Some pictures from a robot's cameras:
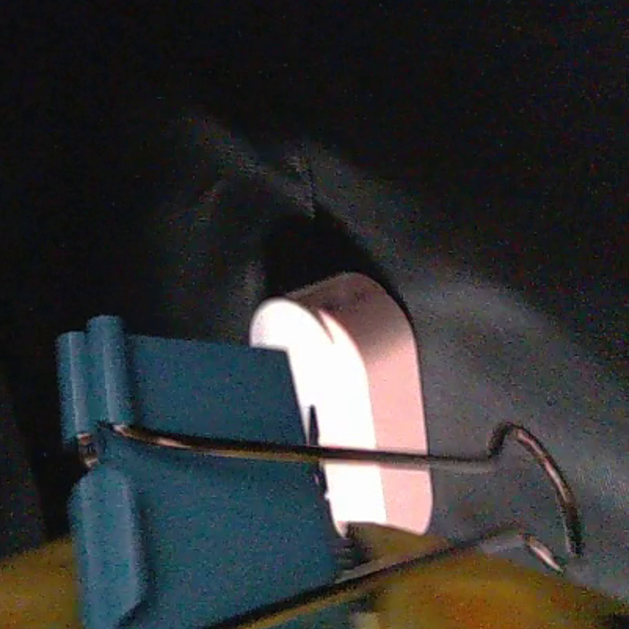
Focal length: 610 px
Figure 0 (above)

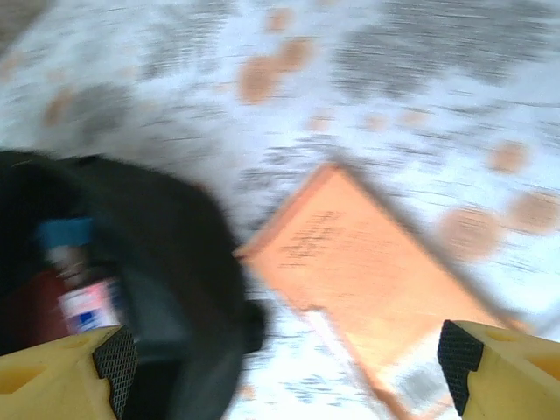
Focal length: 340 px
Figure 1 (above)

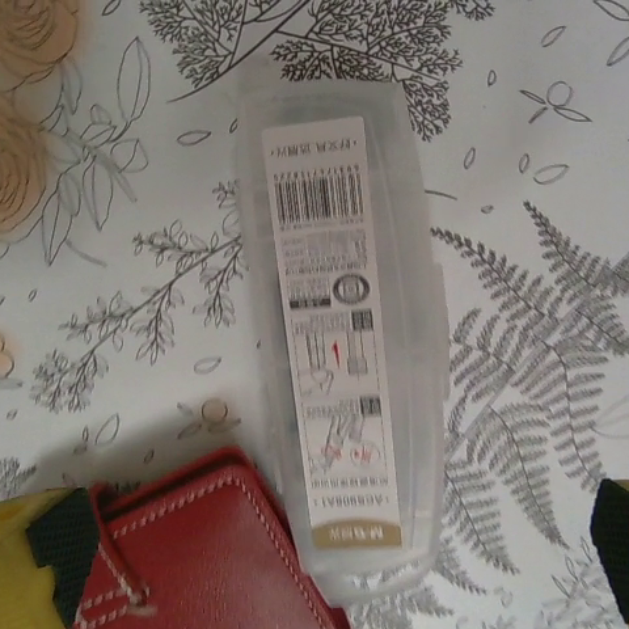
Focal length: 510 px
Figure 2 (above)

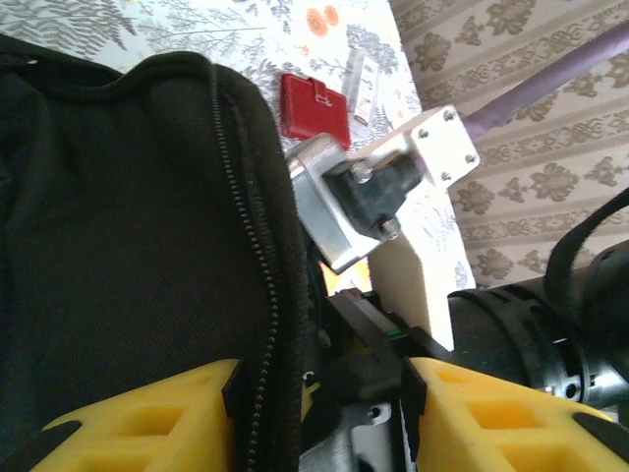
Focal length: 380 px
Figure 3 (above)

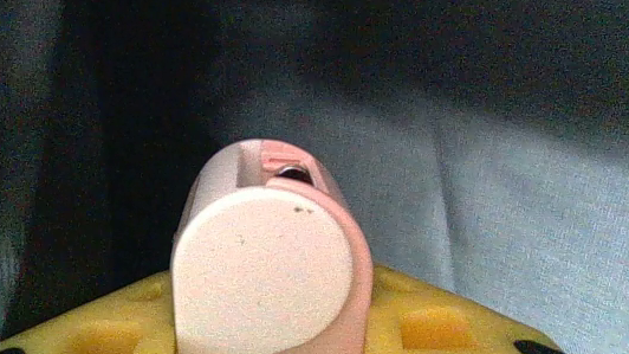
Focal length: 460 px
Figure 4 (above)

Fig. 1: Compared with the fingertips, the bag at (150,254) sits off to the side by 92 millimeters left.
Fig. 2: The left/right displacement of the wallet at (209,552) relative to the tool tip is 36 millimeters left.
